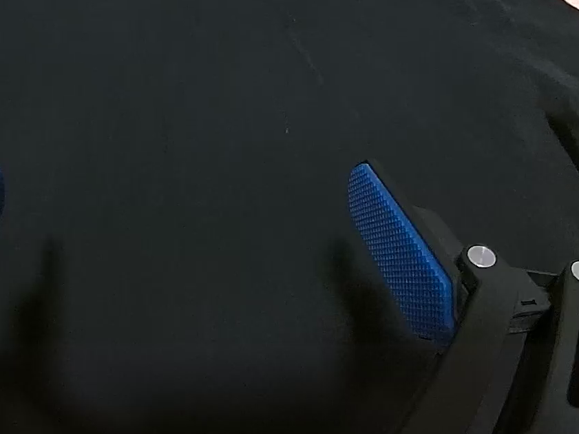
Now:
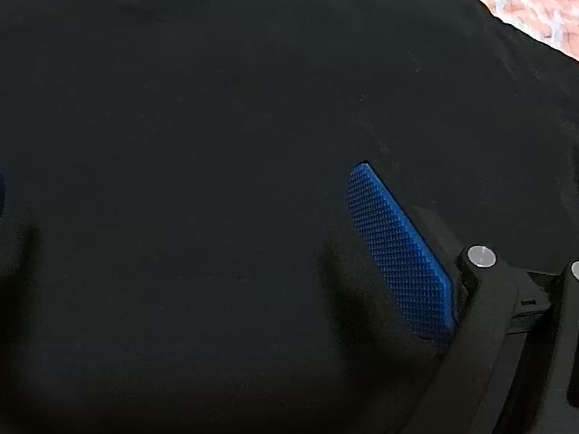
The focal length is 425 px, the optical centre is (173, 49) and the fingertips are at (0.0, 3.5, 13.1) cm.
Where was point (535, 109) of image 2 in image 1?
[495, 37]
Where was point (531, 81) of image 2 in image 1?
[494, 12]
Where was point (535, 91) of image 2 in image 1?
[497, 21]
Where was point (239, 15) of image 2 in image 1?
out of view
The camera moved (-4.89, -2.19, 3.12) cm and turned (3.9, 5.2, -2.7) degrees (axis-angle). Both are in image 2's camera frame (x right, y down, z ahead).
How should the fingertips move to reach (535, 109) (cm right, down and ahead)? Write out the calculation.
Same point in image 1: (495, 37)
Lens distortion: too large to triangulate
Estimated depth: about 19.2 cm
Right of the camera: about 22.7 cm
Down from the camera: about 3.7 cm
Offset = (right, down, depth) - fingertips = (22.7, 3.7, 19.2) - (0.0, 3.5, 13.1) = (22.7, 0.2, 6.1) cm
Would the fingertips close on that exact spot? no
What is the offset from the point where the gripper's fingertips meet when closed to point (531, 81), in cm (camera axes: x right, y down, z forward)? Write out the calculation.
Same point in image 1: (494, 12)
Lens distortion: too large to triangulate
Estimated depth: about 21.0 cm
Right of the camera: about 24.2 cm
Down from the camera: about 2.2 cm
Offset = (right, down, depth) - fingertips = (24.2, 2.2, 21.0) - (0.0, 3.5, 13.1) = (24.2, -1.3, 7.9) cm
Would the fingertips close on that exact spot? no
